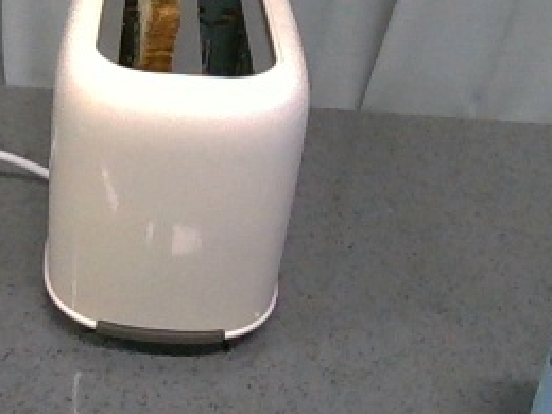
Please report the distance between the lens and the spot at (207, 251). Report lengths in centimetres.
43.9 centimetres.

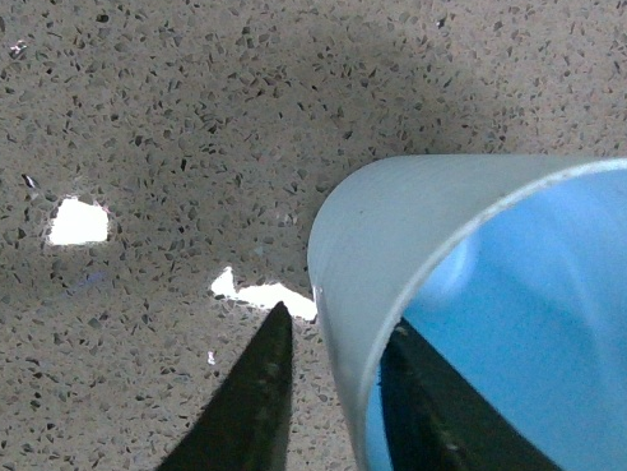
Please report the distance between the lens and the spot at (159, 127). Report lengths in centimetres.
13.3 centimetres.

